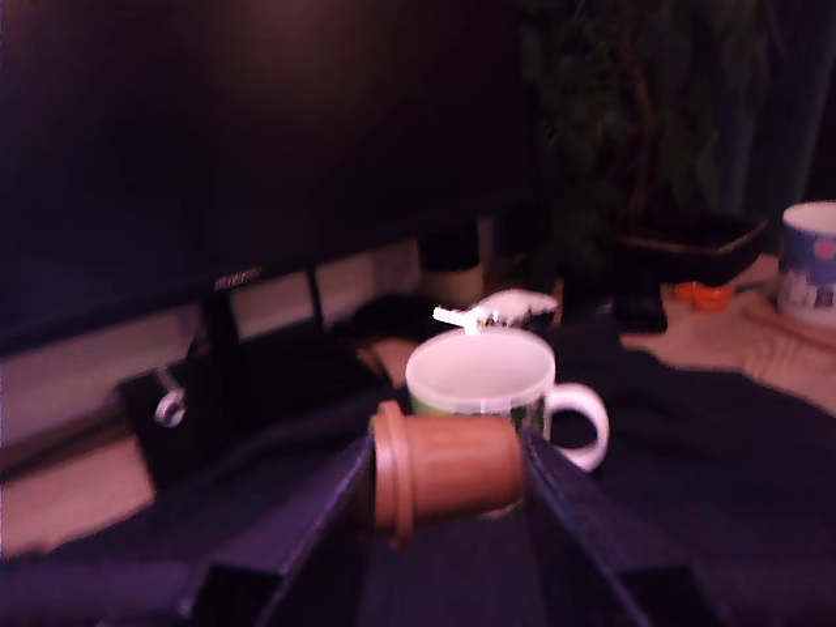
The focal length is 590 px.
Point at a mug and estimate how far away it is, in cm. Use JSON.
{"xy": [494, 371], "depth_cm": 36.2}
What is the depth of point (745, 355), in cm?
45.8
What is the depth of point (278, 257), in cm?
41.3
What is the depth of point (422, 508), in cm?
12.3
